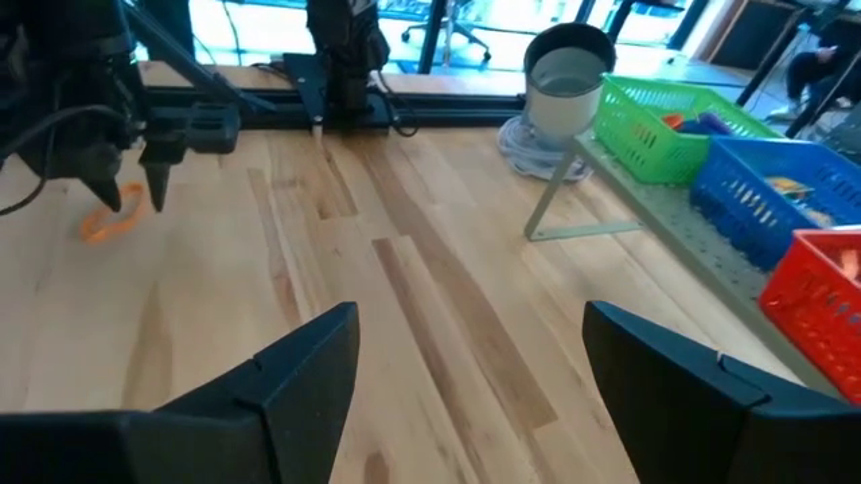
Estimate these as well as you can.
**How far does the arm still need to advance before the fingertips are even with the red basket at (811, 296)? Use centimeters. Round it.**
around 14 cm

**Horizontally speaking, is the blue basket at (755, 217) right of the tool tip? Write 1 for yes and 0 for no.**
1

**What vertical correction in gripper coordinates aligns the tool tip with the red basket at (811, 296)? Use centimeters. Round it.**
down: 7 cm

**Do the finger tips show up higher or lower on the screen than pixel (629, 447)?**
higher

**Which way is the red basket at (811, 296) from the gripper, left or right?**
right

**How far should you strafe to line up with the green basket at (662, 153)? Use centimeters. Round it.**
right: 18 cm

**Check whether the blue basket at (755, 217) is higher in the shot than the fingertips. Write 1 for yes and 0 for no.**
1

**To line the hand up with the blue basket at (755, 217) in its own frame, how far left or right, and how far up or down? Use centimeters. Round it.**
right: 23 cm, down: 4 cm

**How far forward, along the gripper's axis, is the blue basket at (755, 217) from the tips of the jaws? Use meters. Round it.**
around 0.22 m

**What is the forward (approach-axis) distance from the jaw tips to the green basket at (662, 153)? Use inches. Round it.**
around 11 in

